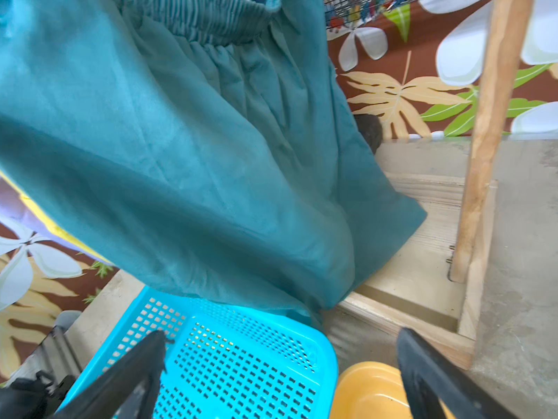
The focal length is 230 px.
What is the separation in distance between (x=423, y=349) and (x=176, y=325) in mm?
470

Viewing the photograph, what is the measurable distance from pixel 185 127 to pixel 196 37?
111 millimetres

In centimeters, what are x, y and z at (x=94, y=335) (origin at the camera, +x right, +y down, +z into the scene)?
(-43.1, 27.4, 55.1)

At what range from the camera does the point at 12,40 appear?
0.095 meters

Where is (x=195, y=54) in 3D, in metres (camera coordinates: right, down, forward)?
(-0.066, -0.114, 0.185)

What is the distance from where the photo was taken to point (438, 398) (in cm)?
7.3

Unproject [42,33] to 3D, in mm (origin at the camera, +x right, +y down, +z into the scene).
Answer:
(-97, -67, 97)

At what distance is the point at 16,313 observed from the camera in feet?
1.866

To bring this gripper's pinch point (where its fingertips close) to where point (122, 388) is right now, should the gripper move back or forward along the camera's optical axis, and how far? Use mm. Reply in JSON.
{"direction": "back", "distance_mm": 25}

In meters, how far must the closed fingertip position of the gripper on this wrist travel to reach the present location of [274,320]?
0.196

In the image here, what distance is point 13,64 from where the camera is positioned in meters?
0.096

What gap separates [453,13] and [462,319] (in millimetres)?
436

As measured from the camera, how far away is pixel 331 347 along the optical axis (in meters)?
0.235

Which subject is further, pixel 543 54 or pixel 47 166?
pixel 543 54

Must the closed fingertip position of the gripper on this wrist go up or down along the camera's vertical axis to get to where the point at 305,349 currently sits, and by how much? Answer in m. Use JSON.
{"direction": "down", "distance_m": 0.099}

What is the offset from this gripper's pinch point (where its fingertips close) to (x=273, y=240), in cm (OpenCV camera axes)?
(-0.5, -2.7, 10.2)

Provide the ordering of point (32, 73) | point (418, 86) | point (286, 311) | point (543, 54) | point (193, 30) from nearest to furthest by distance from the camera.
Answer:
1. point (32, 73)
2. point (193, 30)
3. point (286, 311)
4. point (543, 54)
5. point (418, 86)

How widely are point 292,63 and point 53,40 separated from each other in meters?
0.250

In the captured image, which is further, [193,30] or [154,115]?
[193,30]

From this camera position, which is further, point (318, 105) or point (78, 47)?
point (318, 105)

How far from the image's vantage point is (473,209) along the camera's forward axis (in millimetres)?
218

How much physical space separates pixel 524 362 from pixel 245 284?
30.7 centimetres

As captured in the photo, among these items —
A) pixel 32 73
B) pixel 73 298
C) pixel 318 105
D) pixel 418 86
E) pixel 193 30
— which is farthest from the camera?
pixel 73 298

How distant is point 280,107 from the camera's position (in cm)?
28.5

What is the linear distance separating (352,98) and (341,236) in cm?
43.8

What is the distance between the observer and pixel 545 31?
345mm

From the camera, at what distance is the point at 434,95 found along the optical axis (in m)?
0.477
